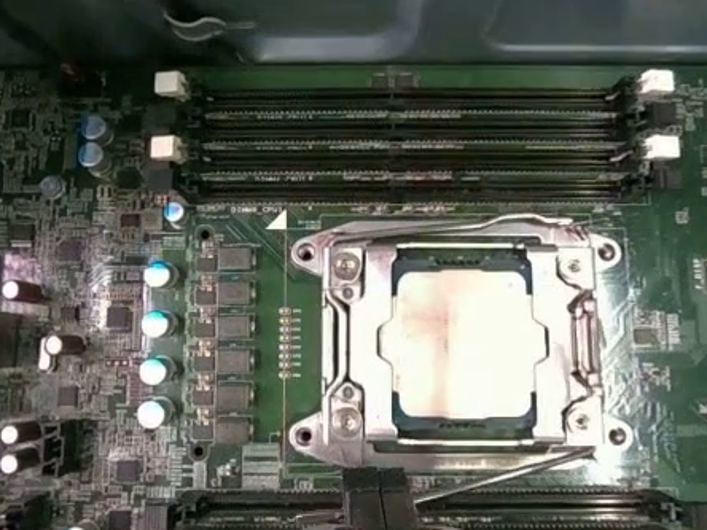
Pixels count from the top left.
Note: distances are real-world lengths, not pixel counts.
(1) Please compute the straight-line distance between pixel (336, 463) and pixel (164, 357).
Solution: It's about 0.061 metres.
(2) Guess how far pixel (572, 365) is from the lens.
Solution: About 0.189 metres from the camera.
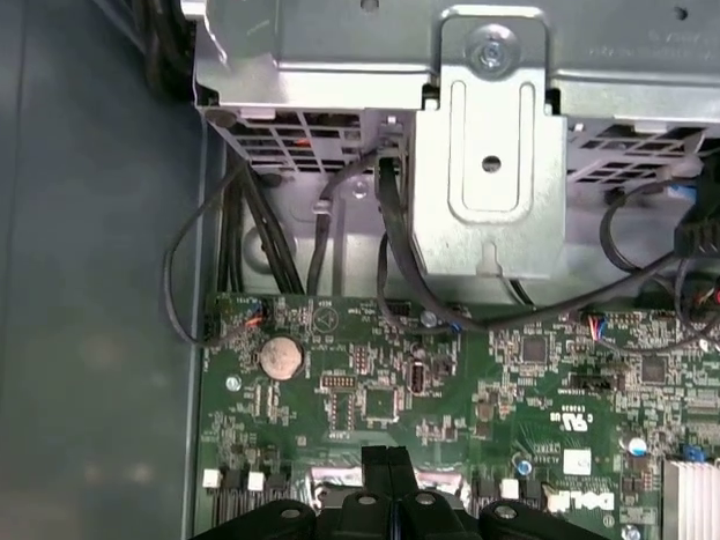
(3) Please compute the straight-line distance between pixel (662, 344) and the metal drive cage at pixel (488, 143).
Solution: It's about 0.152 metres.
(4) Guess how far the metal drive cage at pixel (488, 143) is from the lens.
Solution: About 0.145 metres from the camera.
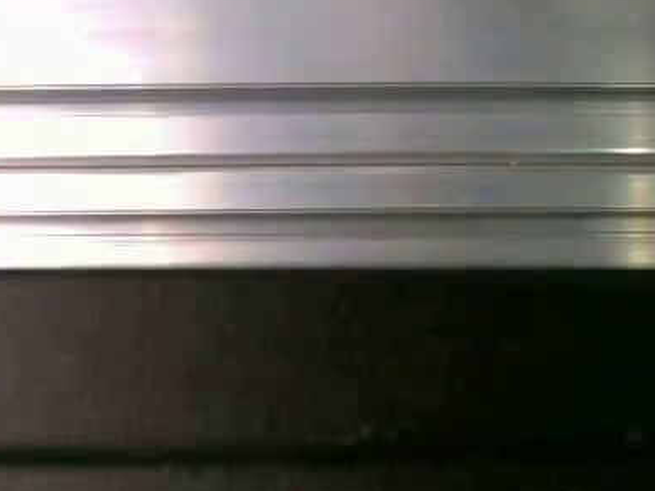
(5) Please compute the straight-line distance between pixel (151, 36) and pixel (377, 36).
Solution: It's about 0.071 metres.
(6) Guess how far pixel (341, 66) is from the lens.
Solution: About 0.215 metres from the camera.
